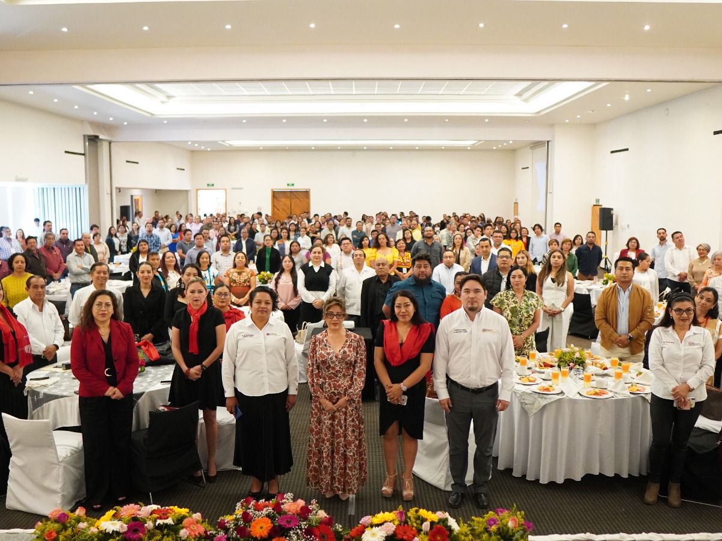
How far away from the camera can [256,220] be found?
60.4ft

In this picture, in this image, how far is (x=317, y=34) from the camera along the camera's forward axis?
951 cm

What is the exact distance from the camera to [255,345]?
4.02 metres

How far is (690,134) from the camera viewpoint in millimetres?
13131

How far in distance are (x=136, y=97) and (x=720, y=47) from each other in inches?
507

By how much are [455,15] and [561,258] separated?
398 centimetres

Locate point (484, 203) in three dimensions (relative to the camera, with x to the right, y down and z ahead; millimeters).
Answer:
(5263, -2858, 25394)

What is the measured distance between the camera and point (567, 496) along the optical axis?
4401 mm

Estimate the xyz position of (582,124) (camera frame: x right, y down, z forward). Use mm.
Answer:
(6798, -4488, 18361)

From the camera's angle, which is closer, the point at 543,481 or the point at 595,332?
the point at 543,481

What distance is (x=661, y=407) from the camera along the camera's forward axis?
4.11 metres

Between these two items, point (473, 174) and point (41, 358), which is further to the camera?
point (473, 174)

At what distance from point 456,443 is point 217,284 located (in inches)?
151

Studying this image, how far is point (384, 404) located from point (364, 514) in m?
0.76

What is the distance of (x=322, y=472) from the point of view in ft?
13.6

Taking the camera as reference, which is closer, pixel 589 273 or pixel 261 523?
pixel 261 523

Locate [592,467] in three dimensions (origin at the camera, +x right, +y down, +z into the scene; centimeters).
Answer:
(176, 149, 452)

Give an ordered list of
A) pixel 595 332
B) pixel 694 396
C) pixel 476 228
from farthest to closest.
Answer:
pixel 476 228 → pixel 595 332 → pixel 694 396

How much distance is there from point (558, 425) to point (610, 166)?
14766 mm

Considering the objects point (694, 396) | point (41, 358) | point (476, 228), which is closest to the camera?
point (694, 396)

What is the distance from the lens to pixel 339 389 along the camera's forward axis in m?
4.01

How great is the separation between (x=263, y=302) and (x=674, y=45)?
9.31 metres

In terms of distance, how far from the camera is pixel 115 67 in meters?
10.2
